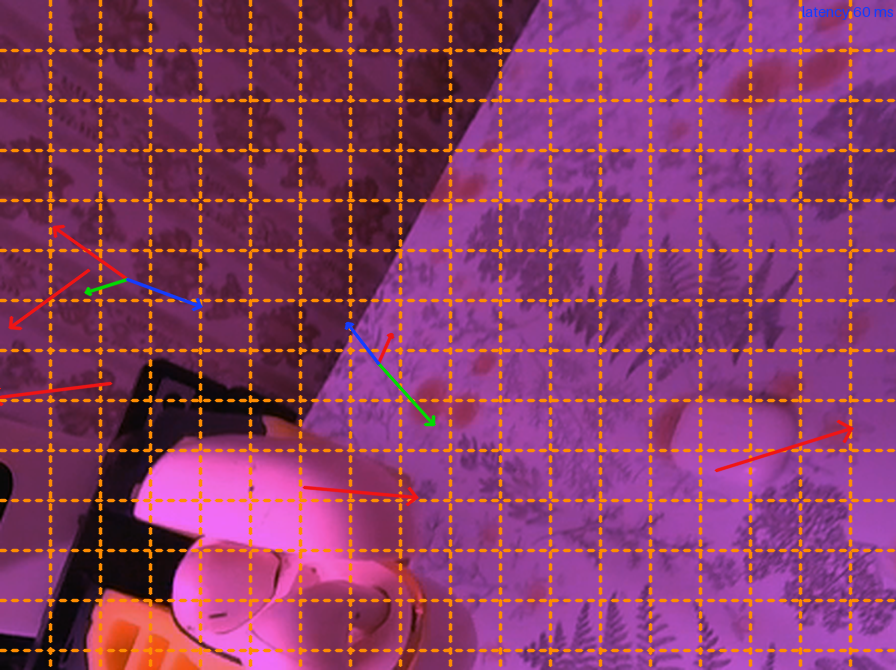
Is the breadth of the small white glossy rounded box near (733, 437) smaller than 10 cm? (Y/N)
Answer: Y.
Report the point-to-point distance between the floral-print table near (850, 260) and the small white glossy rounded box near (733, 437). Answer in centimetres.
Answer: 11.7 cm.
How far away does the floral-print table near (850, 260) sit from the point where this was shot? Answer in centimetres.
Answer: 41.5 cm.
